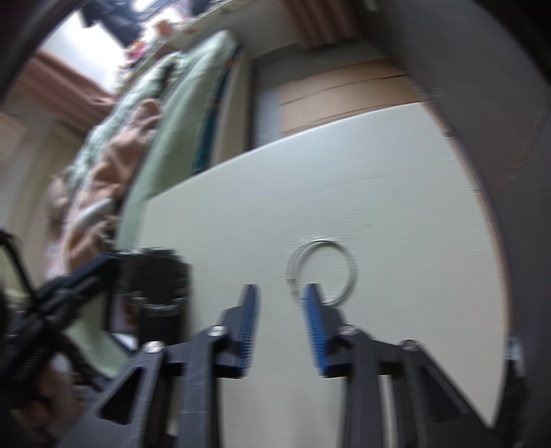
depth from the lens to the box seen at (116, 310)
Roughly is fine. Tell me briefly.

It's roughly 21 centimetres from the lens.

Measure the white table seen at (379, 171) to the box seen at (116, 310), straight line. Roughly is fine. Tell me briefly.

Approximately 34 centimetres.

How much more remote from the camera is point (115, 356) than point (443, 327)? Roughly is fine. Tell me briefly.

15 centimetres behind.

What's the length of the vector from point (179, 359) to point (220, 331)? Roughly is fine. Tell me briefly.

2 centimetres

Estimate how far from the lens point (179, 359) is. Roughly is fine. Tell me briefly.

The camera is 6 centimetres from point (179, 359).

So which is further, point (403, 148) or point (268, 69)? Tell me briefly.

Point (268, 69) is more distant.

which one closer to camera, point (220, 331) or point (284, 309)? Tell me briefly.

That would be point (220, 331).

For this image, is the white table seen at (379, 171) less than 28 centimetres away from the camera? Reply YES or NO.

YES

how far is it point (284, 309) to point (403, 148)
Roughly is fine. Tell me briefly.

Close to 17 centimetres.

